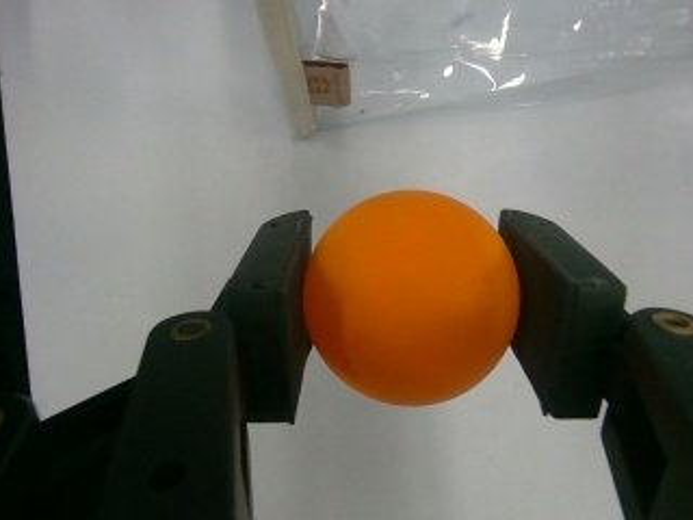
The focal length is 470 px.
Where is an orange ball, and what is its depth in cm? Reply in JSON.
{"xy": [412, 280], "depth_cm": 8.4}
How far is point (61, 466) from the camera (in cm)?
6.2
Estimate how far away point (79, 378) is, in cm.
24.3
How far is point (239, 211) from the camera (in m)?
0.236
